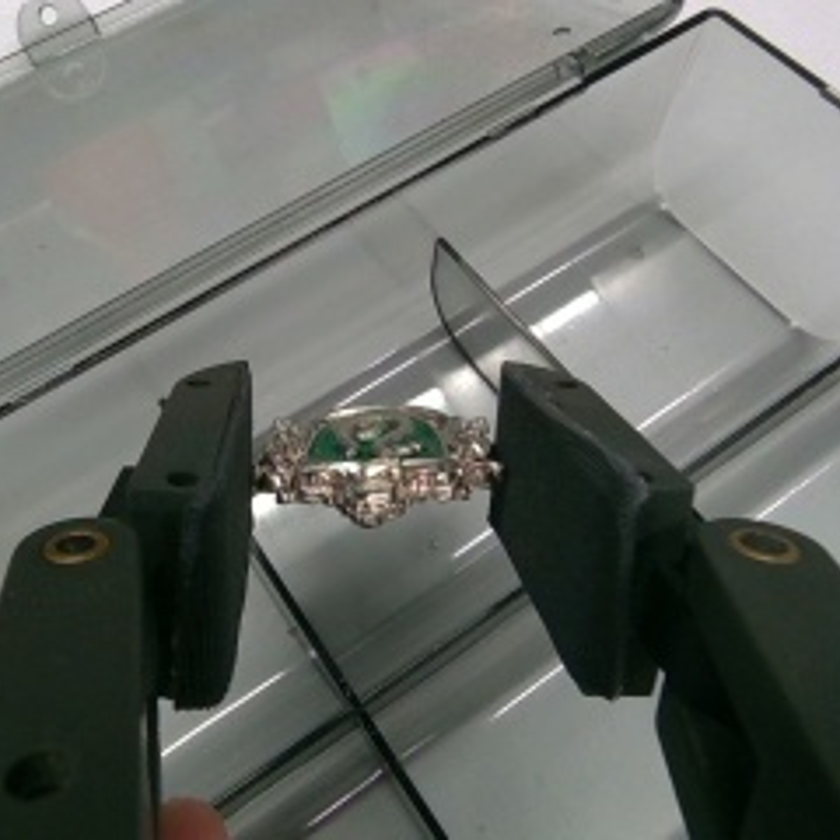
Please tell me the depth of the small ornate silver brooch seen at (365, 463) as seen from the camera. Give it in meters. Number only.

0.093

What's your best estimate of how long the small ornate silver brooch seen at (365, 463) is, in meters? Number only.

0.031

